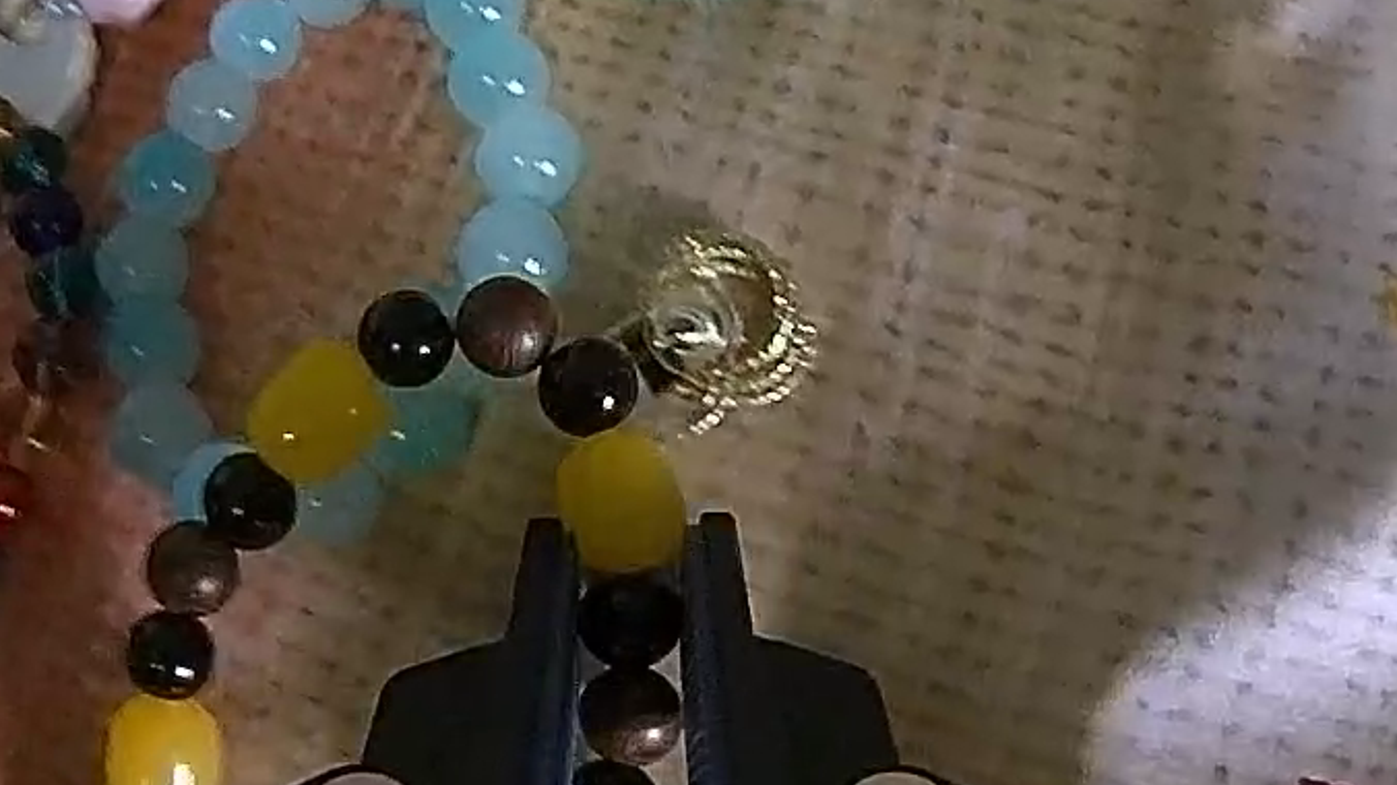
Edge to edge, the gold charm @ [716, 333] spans 1.8 centimeters.
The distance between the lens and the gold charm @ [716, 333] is 13.3 centimeters.
